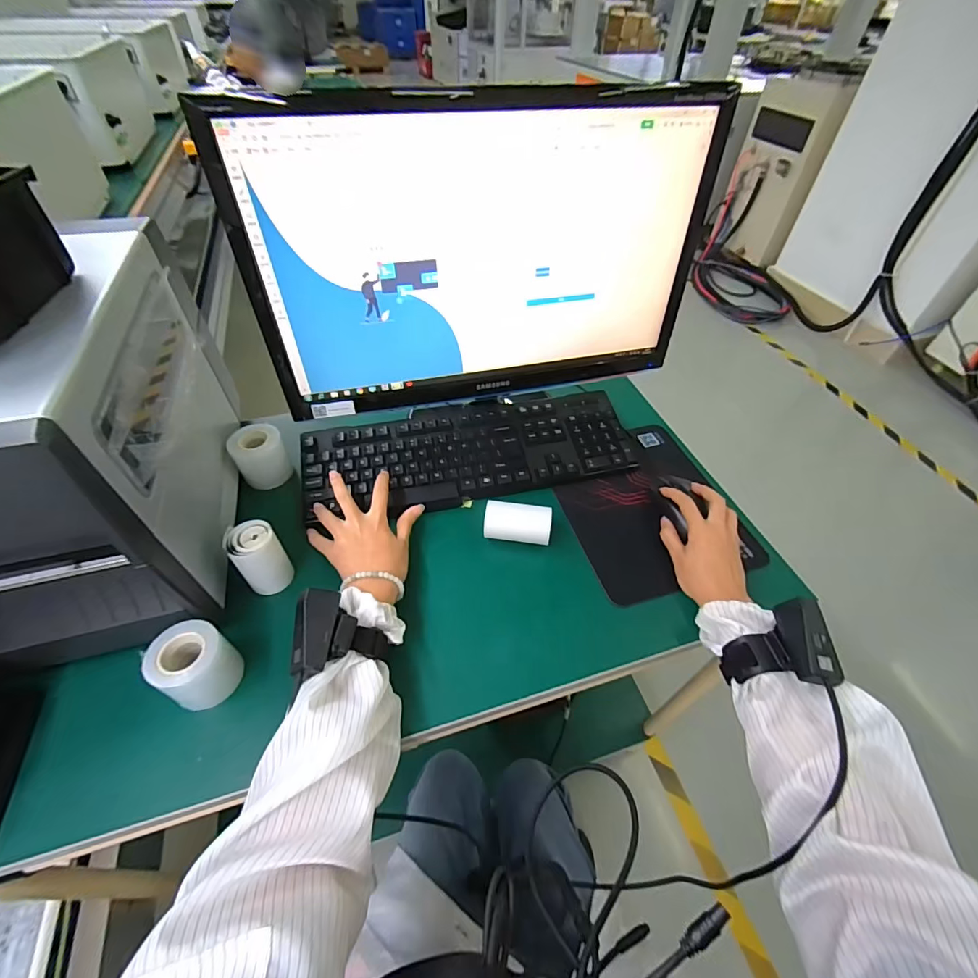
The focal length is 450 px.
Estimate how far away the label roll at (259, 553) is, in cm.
49.0
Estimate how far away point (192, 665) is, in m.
0.393
